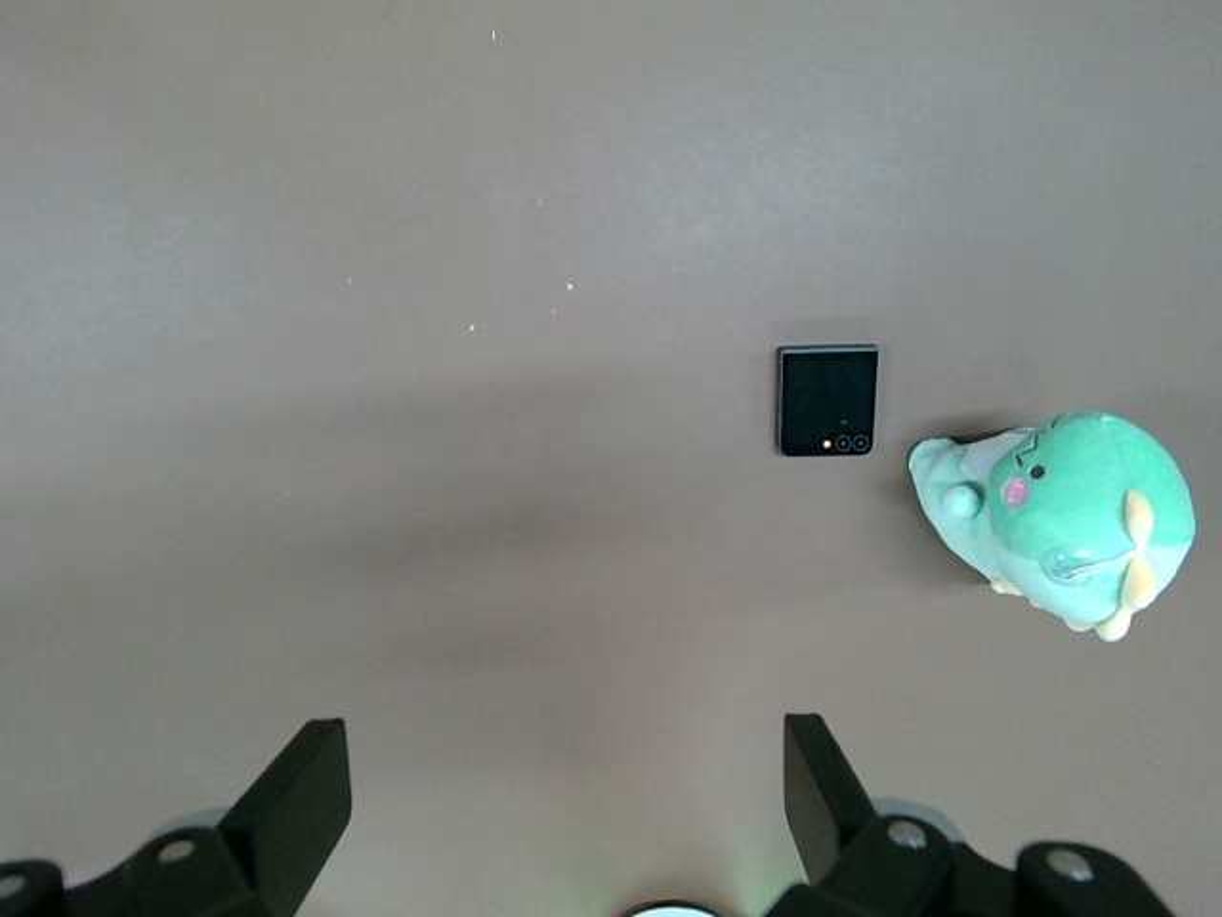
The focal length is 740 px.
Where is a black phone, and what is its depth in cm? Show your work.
Pixel: (825, 383)
Endpoints: (827, 346), (827, 455)
Apparent span = 455 - 346 = 109 px
Physical span ≈ 8.3 cm
Depth = focal length × physical span / apparent span = 740 × 8.3 / 109 = 56.3 cm
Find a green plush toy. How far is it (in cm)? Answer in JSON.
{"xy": [1072, 507], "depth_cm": 40.7}
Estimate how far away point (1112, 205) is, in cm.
52.5
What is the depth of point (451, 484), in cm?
59.4
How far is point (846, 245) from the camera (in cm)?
54.0
